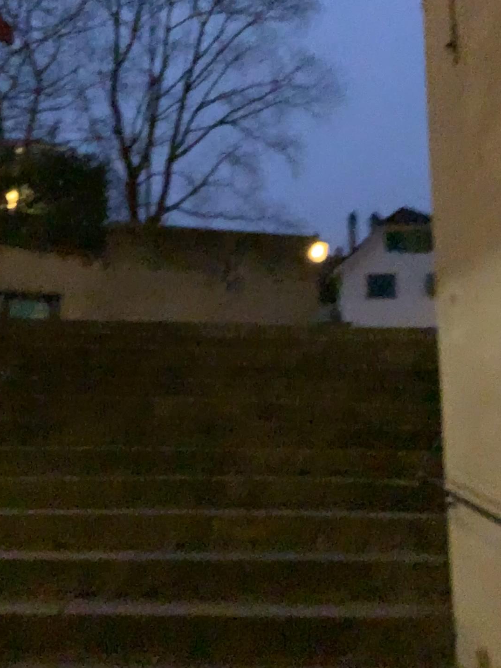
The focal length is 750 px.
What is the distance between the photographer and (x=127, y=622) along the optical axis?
328 cm

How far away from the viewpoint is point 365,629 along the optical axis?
3.36 m

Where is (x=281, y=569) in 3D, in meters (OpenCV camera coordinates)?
(0.15, 1.14, 3.72)

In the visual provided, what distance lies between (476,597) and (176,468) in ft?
7.03

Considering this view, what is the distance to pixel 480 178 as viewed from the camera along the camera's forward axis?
2853 mm

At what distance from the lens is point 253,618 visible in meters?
3.39

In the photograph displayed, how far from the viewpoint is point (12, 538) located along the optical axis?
3782 mm

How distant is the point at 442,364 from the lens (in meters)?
3.06

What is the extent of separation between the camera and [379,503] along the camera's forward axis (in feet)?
14.1

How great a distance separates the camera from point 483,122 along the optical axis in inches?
112

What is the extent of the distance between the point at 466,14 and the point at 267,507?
2656 millimetres

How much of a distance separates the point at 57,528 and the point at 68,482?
451 millimetres

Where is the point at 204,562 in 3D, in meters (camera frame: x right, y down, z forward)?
(-0.23, 1.12, 3.74)

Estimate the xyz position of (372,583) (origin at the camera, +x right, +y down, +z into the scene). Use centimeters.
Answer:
(57, 117, 362)

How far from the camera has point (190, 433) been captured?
5012 mm
